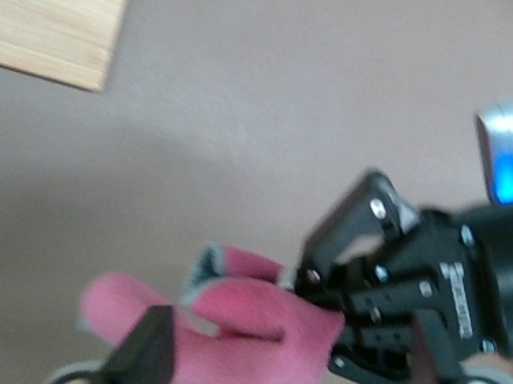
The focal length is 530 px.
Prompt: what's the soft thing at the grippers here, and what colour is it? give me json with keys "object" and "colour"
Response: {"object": "soft fabric item, maybe a glove or plush toy", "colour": "pink with some grey"}

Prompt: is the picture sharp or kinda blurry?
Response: it's fairly blurry and soft, especially around the edges of things.

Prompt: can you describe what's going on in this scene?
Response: a black robotic gripper with silver screws and white lettering is up against a soft pink item with grey parts, over a plain greyish surface. there's a corner of something light and wood-coloured at the top left, and a glowing blue light on the right. dark gripper fingers poke in from the bottom edge.

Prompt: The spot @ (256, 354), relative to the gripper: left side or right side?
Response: left

